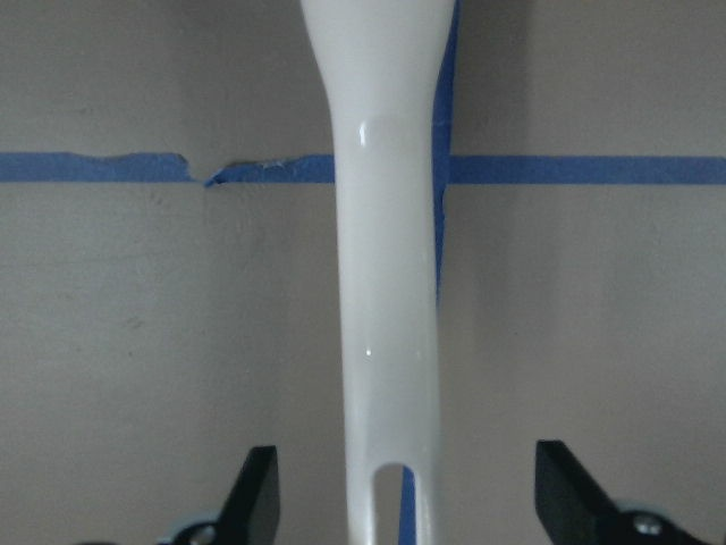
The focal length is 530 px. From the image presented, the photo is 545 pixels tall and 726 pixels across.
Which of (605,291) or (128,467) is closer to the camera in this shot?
(605,291)

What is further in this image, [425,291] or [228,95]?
[228,95]

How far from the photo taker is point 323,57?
127 mm

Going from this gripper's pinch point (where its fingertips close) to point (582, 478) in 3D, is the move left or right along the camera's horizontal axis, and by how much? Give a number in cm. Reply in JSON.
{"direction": "right", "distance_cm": 4.0}

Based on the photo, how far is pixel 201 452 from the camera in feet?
0.740

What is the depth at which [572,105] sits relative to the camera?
173mm

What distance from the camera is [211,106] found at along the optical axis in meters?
0.172

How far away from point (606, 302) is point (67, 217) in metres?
0.200

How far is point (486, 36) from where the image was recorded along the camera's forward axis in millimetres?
163

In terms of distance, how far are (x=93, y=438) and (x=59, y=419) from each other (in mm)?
16

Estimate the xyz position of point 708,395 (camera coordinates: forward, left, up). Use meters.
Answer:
(0.221, -0.145, -0.051)

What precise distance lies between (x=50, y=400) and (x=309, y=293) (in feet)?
0.381

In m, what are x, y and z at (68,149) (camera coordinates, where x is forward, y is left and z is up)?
(0.176, 0.099, 0.042)

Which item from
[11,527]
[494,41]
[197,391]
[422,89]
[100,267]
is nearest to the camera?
[422,89]

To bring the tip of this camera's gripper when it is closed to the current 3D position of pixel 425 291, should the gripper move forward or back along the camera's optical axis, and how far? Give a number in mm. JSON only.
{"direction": "back", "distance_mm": 29}

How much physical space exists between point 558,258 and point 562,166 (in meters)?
0.034

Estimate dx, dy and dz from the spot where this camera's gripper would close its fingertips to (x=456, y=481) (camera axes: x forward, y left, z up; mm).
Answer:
(75, -29, -35)

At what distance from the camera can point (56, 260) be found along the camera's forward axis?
190 mm

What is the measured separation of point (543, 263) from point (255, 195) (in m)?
0.108

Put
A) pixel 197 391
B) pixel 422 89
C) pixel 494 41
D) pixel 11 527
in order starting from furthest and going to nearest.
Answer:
pixel 11 527 → pixel 197 391 → pixel 494 41 → pixel 422 89

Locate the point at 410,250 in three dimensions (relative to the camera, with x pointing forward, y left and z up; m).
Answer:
(0.129, -0.011, 0.006)

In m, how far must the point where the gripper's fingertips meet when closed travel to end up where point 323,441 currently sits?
0.072

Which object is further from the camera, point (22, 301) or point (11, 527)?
point (11, 527)

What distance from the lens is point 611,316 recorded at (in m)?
0.205

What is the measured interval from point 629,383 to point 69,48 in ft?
0.782

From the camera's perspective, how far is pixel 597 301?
0.202 m

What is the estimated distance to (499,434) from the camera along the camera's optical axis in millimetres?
226
